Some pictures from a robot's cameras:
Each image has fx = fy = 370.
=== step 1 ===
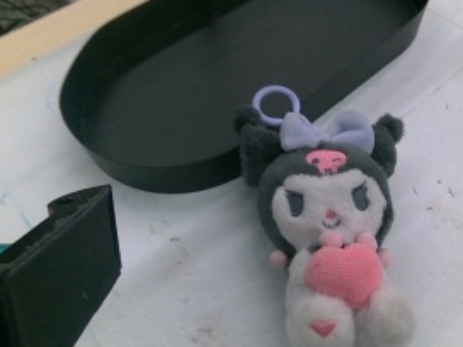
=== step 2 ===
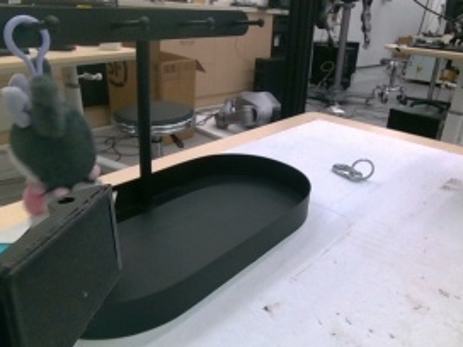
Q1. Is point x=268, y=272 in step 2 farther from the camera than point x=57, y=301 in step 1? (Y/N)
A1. Y

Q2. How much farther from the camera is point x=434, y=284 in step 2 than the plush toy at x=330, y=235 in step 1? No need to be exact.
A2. 142 mm

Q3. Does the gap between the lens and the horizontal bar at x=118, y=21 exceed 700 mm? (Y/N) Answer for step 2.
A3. N

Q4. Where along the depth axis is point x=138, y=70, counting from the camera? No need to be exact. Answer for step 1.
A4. around 290 mm

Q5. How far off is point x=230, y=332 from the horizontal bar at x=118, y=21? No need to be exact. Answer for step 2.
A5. around 245 mm

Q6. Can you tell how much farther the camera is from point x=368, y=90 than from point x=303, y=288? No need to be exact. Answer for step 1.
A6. around 112 mm

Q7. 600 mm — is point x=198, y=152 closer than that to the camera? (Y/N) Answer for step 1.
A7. Y

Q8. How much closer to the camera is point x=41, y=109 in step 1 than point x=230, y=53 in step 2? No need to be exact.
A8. 2965 mm

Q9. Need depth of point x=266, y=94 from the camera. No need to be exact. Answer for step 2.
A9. around 2515 mm

